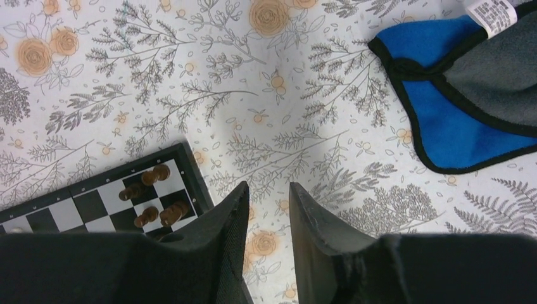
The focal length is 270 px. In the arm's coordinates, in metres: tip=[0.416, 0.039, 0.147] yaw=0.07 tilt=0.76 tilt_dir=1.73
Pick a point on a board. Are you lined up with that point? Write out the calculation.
Board: pixel (83, 208)
Where the gripper would land, going straight down: (282, 156)
Offset right in the picture ≈ -0.220 m
Offset up in the picture ≈ -0.058 m
Picture right, in the arm's axes = (cos(yaw), sin(yaw)) = (cos(0.07), sin(0.07)) = (0.998, 0.070)
Picture up, in the arm's axes = (-sin(yaw), cos(yaw)) = (-0.070, 0.998)
Move = offset right × picture right + offset up × picture up = -0.220 × (0.998, 0.070) + (-0.058) × (-0.070, 0.998) = (-0.215, -0.073) m
Target = tip + move = (0.416, 0.039) + (-0.215, -0.073) = (0.201, -0.034) m
Length of the move = √((-0.215)² + (-0.073)²) = 0.227 m
Lined up (within 0.02 m)? 0.227 ≥ 0.02, so no
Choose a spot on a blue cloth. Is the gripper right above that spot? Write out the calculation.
Blue cloth: pixel (459, 145)
Where the gripper would land, going straight down: (282, 156)
Offset right in the picture ≈ 0.167 m
Offset up in the picture ≈ 0.013 m
Picture right, in the arm's axes = (cos(yaw), sin(yaw)) = (cos(0.07), sin(0.07)) = (0.998, 0.070)
Picture up, in the arm's axes = (-sin(yaw), cos(yaw)) = (-0.070, 0.998)
Move = offset right × picture right + offset up × picture up = 0.167 × (0.998, 0.070) + 0.013 × (-0.070, 0.998) = (0.166, 0.025) m
Target = tip + move = (0.416, 0.039) + (0.166, 0.025) = (0.582, 0.064) m
Length of the move = √(0.166² + 0.025²) = 0.168 m
Lined up (within 0.02 m)? 0.168 ≥ 0.02, so no
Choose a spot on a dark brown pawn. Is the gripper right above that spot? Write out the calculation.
Dark brown pawn: pixel (174, 212)
Where the gripper would land, going straight down: (282, 156)
Offset right in the picture ≈ -0.103 m
Offset up in the picture ≈ -0.050 m
Picture right, in the arm's axes = (cos(yaw), sin(yaw)) = (cos(0.07), sin(0.07)) = (0.998, 0.070)
Picture up, in the arm's axes = (-sin(yaw), cos(yaw)) = (-0.070, 0.998)
Move = offset right × picture right + offset up × picture up = -0.103 × (0.998, 0.070) + (-0.050) × (-0.070, 0.998) = (-0.099, -0.057) m
Target = tip + move = (0.416, 0.039) + (-0.099, -0.057) = (0.317, -0.018) m
Length of the move = √((-0.099)² + (-0.057)²) = 0.114 m
Lined up (within 0.02 m)? 0.114 ≥ 0.02, so no
